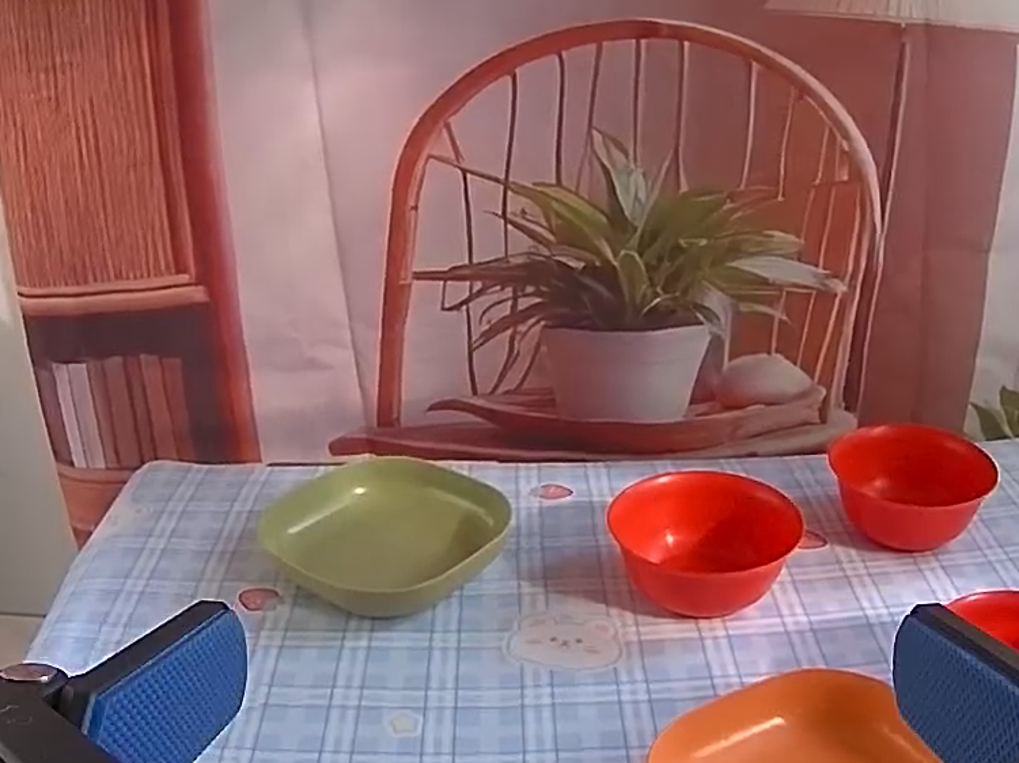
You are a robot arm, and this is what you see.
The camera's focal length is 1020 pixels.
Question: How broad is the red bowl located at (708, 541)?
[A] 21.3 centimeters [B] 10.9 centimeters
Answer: B

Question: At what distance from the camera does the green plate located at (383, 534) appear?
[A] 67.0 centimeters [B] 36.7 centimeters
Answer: A

